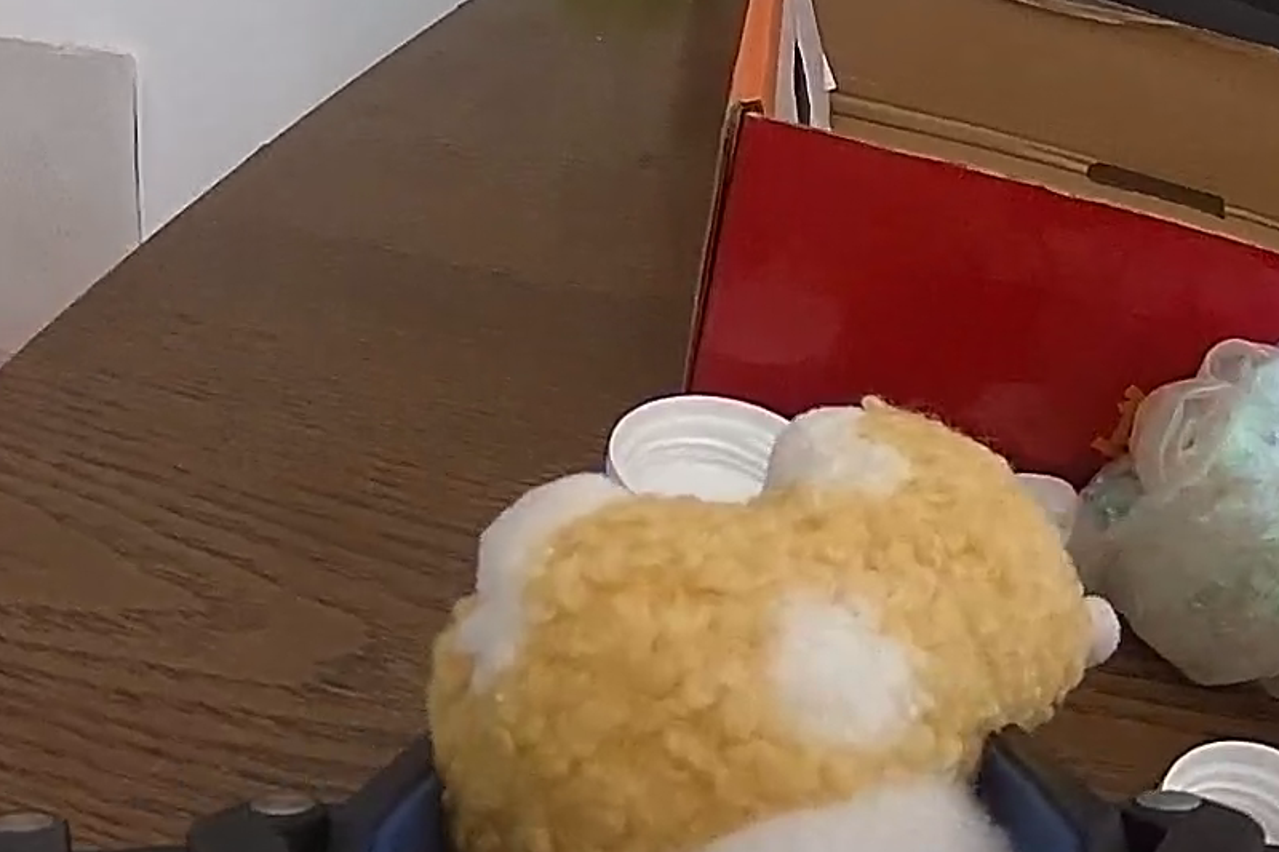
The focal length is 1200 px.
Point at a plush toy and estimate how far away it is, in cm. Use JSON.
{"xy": [709, 731], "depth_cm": 11.6}
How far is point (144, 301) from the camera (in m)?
0.259
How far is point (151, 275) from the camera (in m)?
0.268
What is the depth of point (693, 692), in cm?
11.7
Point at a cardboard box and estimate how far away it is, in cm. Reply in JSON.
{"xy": [1001, 205], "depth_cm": 21.4}
